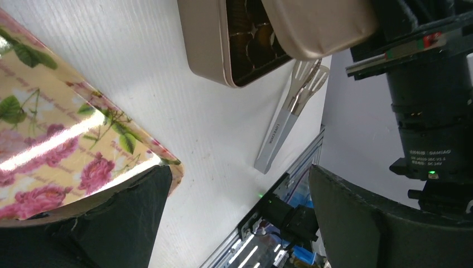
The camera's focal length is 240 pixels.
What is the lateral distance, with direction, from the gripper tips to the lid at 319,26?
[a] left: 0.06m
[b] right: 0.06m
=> [b] right: 0.06m
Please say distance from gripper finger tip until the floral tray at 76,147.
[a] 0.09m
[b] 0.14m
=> [b] 0.14m
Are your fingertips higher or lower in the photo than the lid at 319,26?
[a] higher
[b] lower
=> [b] lower
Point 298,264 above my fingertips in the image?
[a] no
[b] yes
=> [a] no
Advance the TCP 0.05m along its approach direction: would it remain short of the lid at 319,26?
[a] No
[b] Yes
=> [b] Yes
